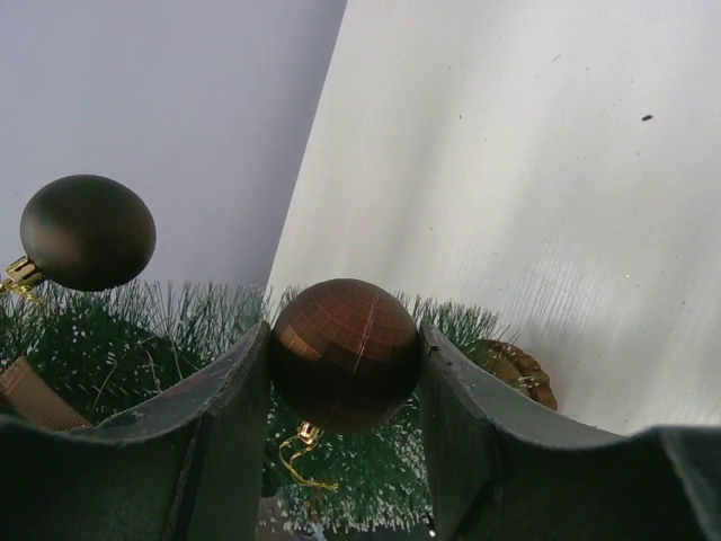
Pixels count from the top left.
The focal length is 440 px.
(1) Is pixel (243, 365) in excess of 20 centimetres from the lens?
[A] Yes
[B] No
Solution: B
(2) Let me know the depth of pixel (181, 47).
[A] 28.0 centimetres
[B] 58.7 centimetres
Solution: B
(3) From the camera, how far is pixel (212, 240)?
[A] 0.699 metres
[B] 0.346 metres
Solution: A
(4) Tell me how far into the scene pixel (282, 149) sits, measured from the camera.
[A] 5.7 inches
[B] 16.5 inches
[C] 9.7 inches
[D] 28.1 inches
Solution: D
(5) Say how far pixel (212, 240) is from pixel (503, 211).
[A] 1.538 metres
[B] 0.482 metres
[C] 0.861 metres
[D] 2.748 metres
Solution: B
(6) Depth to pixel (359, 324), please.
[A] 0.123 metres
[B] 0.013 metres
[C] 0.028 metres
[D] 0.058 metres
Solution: A
